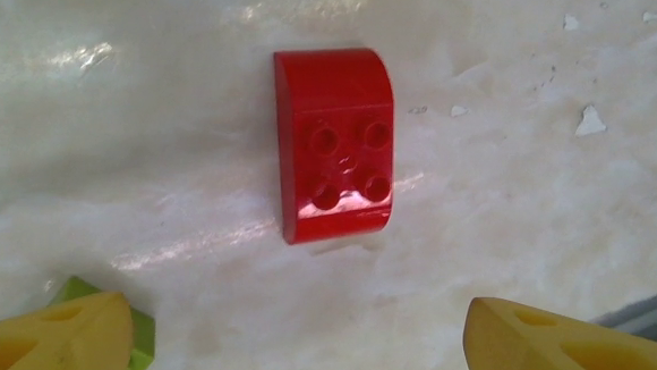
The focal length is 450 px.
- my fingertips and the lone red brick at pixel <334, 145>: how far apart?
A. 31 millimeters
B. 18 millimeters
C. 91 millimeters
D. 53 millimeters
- D
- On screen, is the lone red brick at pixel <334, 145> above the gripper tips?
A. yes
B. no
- A
